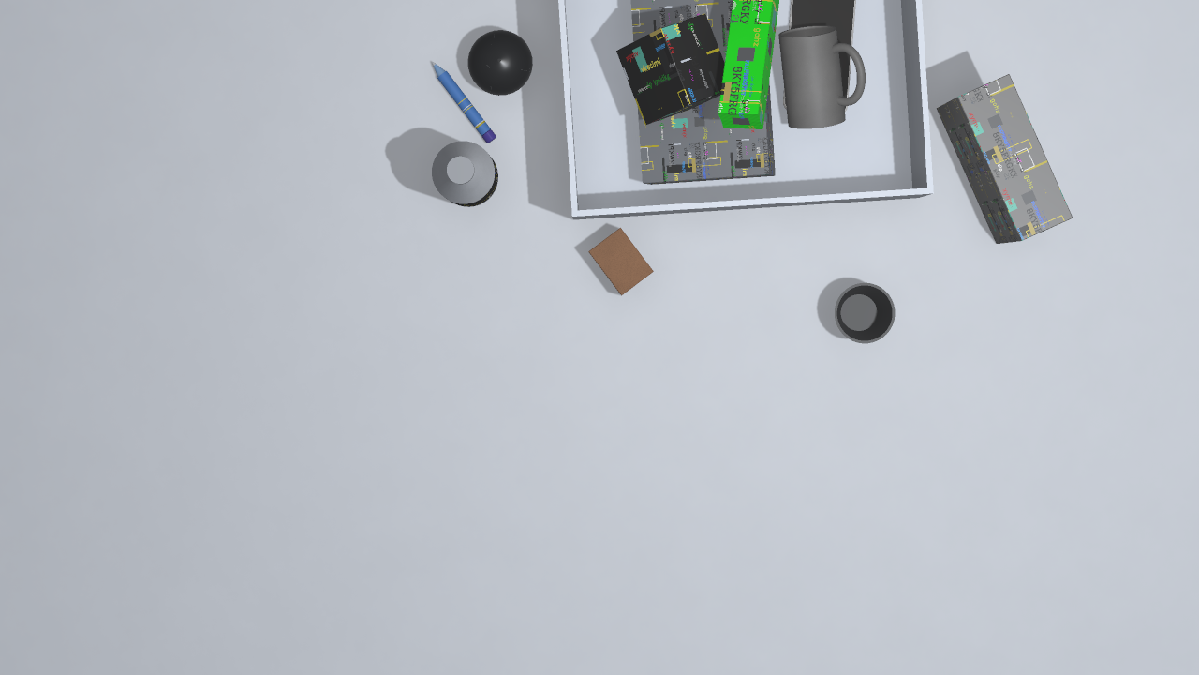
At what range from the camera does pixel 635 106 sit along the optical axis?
3.733m

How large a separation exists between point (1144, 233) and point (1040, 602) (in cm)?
44.3

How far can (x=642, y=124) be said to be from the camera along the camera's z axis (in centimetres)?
367.2

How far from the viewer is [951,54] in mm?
3735

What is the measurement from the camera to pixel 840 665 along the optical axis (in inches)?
147.44

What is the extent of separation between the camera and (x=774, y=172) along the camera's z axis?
12.136ft

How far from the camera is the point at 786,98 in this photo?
368.5 centimetres

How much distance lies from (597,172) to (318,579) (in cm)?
57.1

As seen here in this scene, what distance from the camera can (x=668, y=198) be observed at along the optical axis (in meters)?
3.734

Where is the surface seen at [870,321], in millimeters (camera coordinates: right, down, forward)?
(313, -19, 3735)

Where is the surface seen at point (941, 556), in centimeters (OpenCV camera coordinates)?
(39.7, 25.3, 374.3)

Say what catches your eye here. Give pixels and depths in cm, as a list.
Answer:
- mug (816,76): 365.1 cm

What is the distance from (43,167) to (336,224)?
1.133 feet

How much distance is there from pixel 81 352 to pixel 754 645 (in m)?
0.851

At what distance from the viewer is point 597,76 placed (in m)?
3.732
